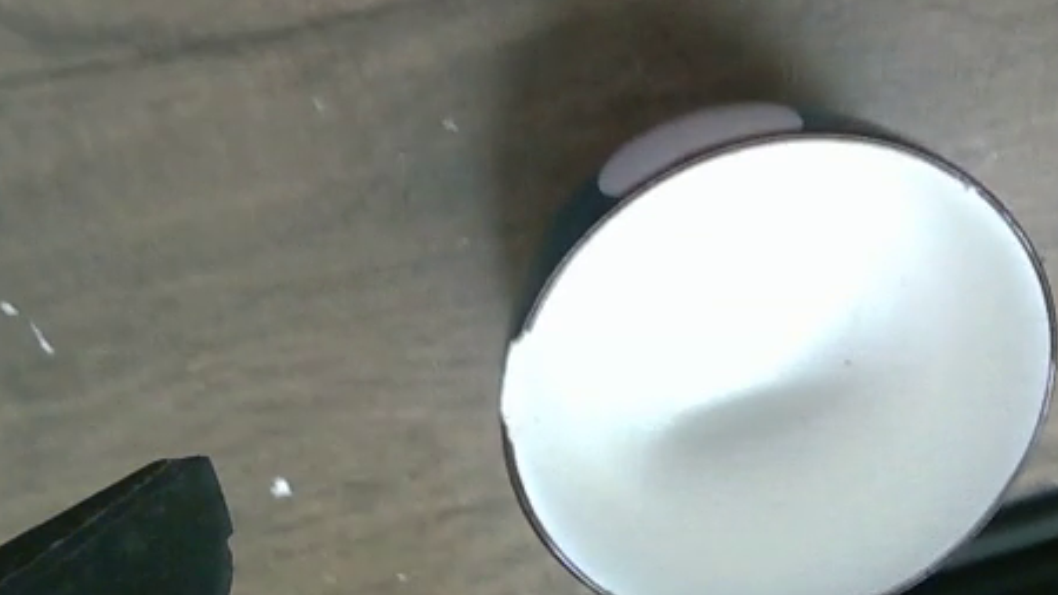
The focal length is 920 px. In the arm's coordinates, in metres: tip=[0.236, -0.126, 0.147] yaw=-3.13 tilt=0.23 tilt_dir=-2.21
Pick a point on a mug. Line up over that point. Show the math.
Mug: pixel (781, 372)
Going straight down, the gripper lands at: (590, 255)
Gap right in the image ~ 0.045 m
Gap up in the image ~ -0.040 m
Image right, in the arm's axes = (cos(yaw), sin(yaw)) = (cos(-3.13), sin(-3.13)) = (-1.000, -0.012)
Image up, in the arm's axes = (-sin(yaw), cos(yaw)) = (0.012, -1.000)
Move = gap right * image right + gap up * image up = 0.045 * (-1.000, -0.012) + (-0.040) * (0.012, -1.000) = (-0.045, 0.039) m
Target = tip + move = (0.236, -0.126) + (-0.045, 0.039) = (0.191, -0.087) m
Length of the move = sqrt((-0.045)**2 + 0.039**2) = 0.060 m
Already lined up (within 0.02 m)? 0.060 >= 0.02, so no
